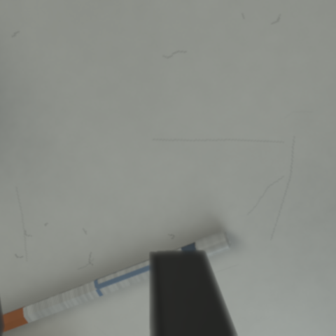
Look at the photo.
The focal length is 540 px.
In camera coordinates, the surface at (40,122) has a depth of 203 millimeters.
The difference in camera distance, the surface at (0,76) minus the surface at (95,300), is -52 millimeters.
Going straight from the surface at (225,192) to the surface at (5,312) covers 116 millimeters.
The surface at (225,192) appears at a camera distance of 224 millimeters.
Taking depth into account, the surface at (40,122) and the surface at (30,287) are 81 millimeters apart.
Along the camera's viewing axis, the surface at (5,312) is 245 millimeters out.
